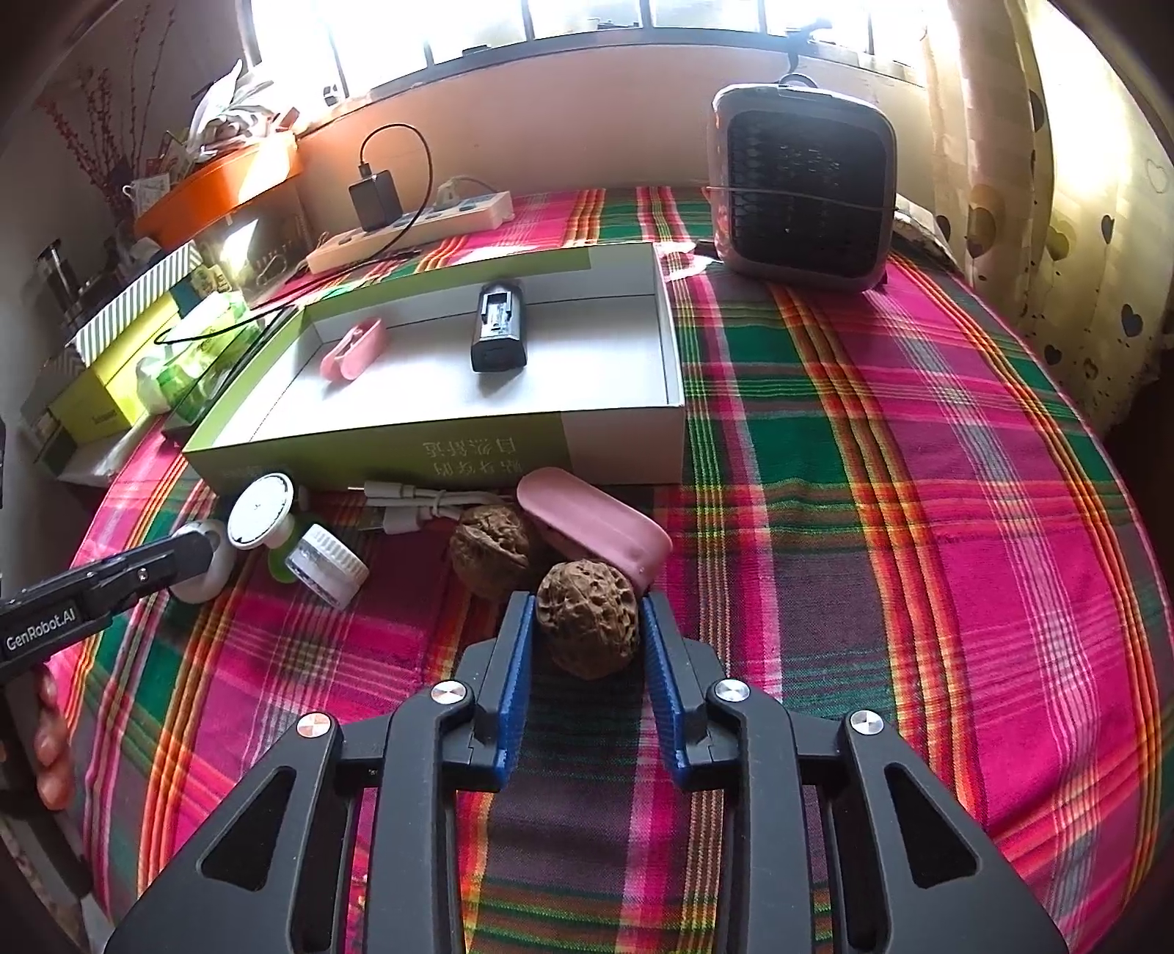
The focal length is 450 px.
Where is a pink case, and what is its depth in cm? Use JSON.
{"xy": [580, 521], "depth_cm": 12.5}
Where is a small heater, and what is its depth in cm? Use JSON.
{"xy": [800, 157], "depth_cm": 17.7}
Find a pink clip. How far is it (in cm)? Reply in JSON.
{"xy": [360, 346], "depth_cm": 23.1}
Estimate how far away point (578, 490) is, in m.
0.13
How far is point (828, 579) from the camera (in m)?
0.13
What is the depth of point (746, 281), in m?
0.25
